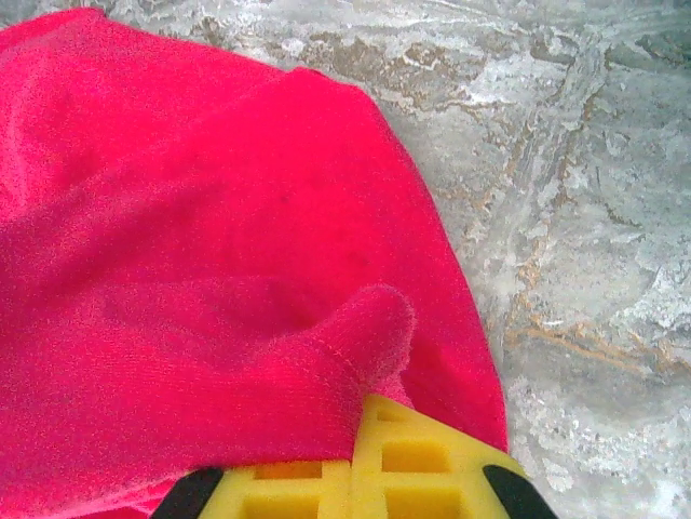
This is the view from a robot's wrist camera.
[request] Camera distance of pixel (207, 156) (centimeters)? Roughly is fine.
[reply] About 25 centimeters from the camera.
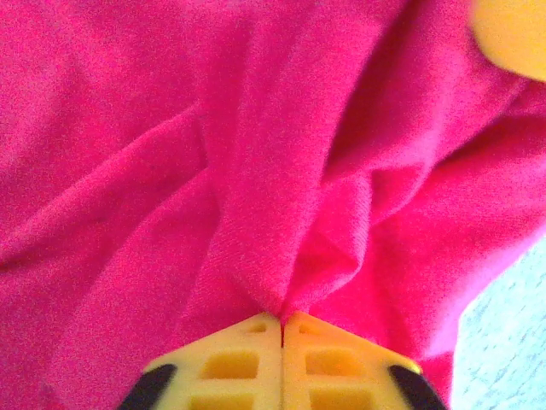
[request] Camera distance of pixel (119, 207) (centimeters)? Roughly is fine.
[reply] About 13 centimeters from the camera.
